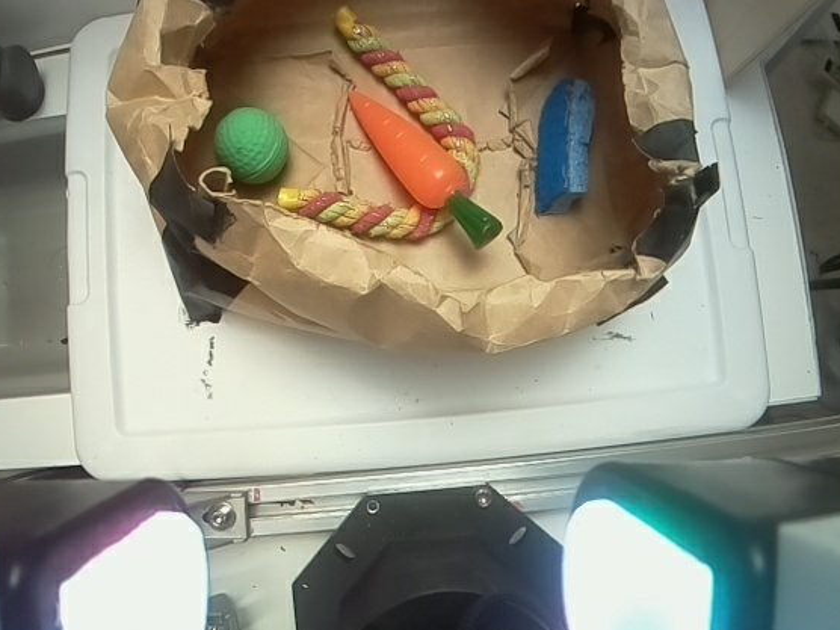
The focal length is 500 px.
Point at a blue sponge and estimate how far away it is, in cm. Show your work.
Location: (561, 174)
Opposite edges: (558, 214), (569, 80)
Size in the image = √((569 − 558)² + (214 − 80)²) = 134 px
Actual size ≈ 7.7 cm
Distance from the camera = focal length × actual size / size in the image = 500 × 7.7 / 134 = 28.7 cm
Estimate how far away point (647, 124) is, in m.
0.200
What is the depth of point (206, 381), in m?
0.285
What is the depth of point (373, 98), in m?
0.309
